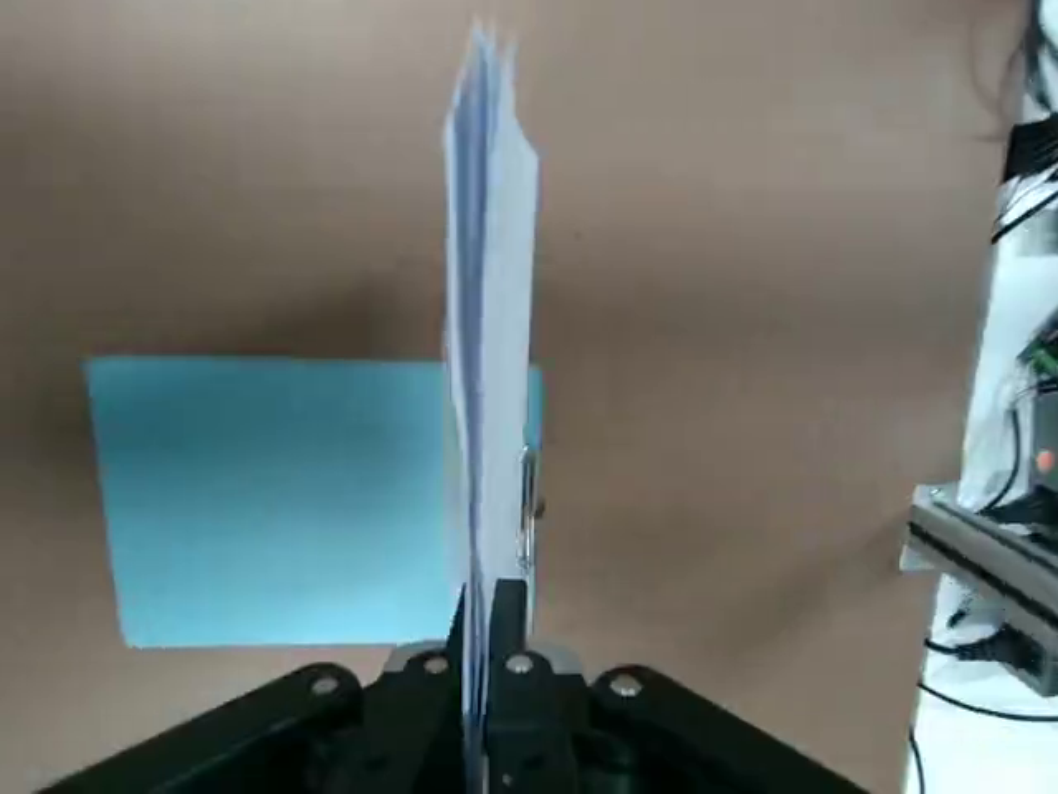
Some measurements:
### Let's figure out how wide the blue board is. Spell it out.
nine inches

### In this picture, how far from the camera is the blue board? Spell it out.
eighteen inches

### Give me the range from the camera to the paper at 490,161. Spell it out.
four inches

